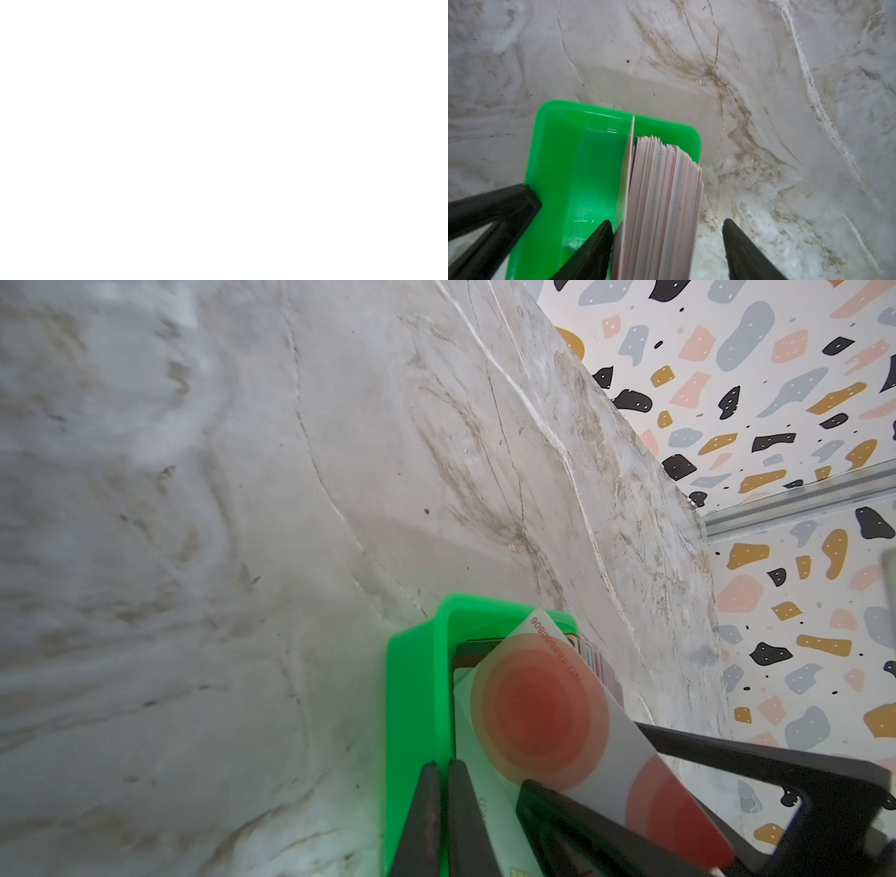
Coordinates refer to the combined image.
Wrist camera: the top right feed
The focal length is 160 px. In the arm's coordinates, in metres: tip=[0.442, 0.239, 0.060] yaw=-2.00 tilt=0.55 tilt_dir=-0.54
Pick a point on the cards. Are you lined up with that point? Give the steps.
Cards: at (661, 194)
Where the gripper would land: (666, 228)
Offset right in the picture ~ -0.004 m
Offset up in the picture ~ 0.023 m
Picture right, in the arm's axes = (cos(yaw), sin(yaw)) = (cos(-2.00), sin(-2.00)) = (-0.416, -0.909)
Picture up, in the arm's axes = (-sin(yaw), cos(yaw)) = (0.909, -0.416)
Move = offset right * picture right + offset up * picture up = -0.004 * (-0.416, -0.909) + 0.023 * (0.909, -0.416) = (0.023, -0.006) m
Goal = tip + move = (0.442, 0.239) + (0.023, -0.006) = (0.465, 0.233) m
Length of the move = sqrt(0.023**2 + (-0.006)**2) = 0.024 m
Lined up (within 0.02 m)? 0.024 >= 0.02, so no
